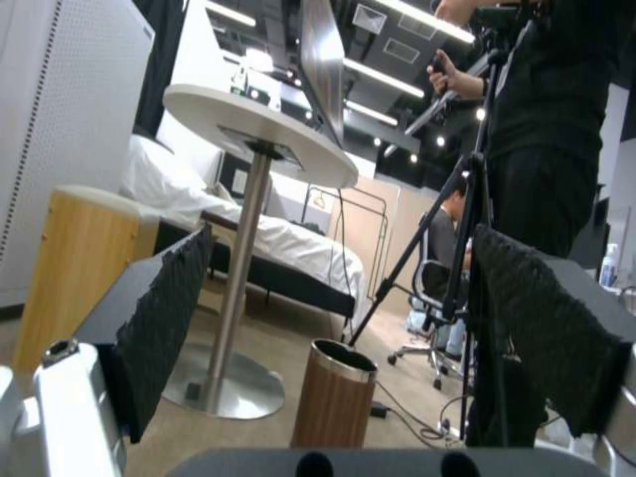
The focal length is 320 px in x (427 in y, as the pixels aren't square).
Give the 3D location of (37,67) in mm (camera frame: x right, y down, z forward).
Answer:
(-892, -408, 1005)

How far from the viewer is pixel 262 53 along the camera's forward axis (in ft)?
21.41

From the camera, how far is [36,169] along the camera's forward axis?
3.470ft

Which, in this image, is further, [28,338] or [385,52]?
[385,52]

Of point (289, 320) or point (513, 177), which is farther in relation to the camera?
point (289, 320)

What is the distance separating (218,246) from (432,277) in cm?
151.3

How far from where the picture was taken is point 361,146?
699.1 cm

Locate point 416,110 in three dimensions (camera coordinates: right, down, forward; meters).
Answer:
(2.178, -2.159, 7.182)

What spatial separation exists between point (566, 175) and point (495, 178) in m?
0.18

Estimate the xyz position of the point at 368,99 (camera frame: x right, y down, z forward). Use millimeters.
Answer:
(1073, -2307, 7063)

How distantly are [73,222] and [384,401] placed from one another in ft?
4.83

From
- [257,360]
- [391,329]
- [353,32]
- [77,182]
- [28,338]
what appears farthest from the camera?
[353,32]

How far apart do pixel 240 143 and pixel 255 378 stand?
73.3 cm

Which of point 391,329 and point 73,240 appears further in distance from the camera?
point 391,329

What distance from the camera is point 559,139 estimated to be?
2.866ft

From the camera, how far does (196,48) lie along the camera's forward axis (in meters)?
3.50

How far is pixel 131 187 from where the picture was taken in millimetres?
2064

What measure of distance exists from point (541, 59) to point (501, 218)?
0.36 meters

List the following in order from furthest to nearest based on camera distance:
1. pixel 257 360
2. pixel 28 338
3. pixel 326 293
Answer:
pixel 326 293
pixel 257 360
pixel 28 338

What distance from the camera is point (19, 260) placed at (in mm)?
1059

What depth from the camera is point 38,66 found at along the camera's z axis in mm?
1006

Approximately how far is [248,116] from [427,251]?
1.76 meters

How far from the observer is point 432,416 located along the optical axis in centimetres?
174.5
